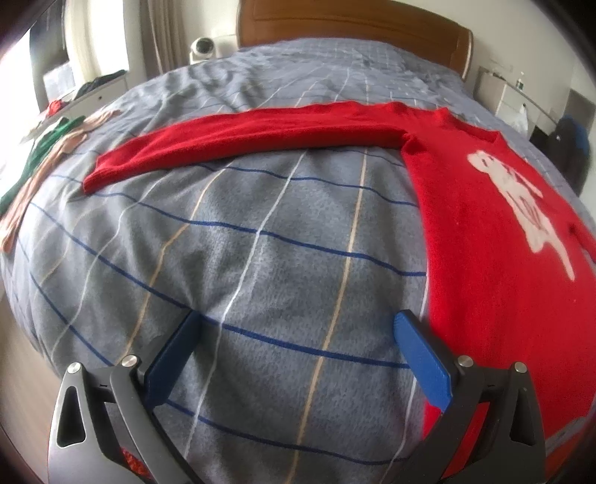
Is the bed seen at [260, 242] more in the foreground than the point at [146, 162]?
yes
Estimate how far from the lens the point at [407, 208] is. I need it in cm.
approx. 13.5 cm
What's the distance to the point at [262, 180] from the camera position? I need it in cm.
approx. 14.6 cm
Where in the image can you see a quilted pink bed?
not in this picture
